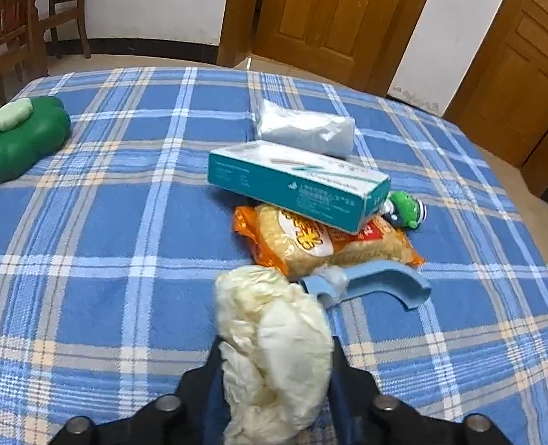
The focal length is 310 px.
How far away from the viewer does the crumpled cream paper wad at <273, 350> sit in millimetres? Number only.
92
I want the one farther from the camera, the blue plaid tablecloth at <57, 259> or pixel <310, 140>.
pixel <310, 140>
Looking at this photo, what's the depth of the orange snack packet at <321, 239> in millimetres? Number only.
148
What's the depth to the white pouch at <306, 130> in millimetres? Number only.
215
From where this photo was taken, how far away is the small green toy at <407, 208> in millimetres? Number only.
184
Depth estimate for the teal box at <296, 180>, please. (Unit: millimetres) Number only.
143
